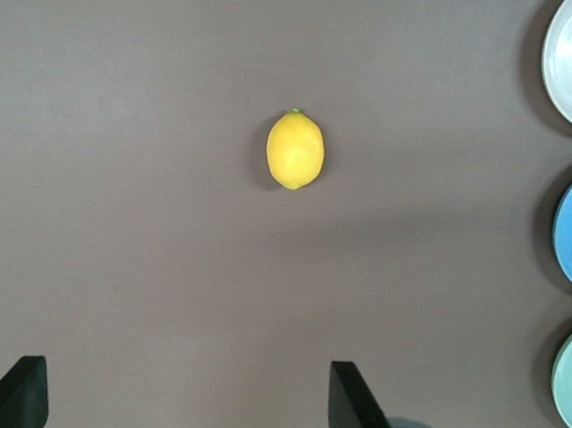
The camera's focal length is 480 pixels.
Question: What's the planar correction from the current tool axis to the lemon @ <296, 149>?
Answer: 9.6 centimeters to the right / 9.0 centimeters up.

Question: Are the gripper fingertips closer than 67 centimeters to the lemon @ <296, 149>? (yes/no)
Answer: Yes.

